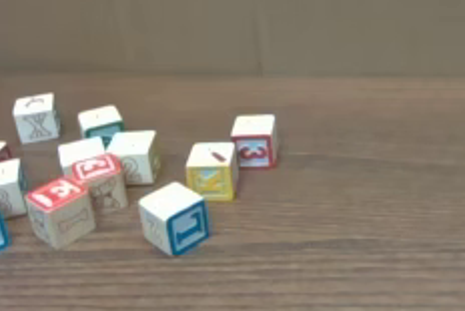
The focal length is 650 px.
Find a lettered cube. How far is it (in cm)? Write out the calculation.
Position in the image: (213, 161)
Edges: (212, 143), (212, 199)
Size in pixels = 199 - 143 = 56 px
Actual size ~ 3.9 cm
Depth = focal length * actual size / size in pixels = 650 * 3.9 / 56 = 45.3 cm
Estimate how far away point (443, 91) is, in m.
0.597
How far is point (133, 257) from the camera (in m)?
0.403
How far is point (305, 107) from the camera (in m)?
0.580
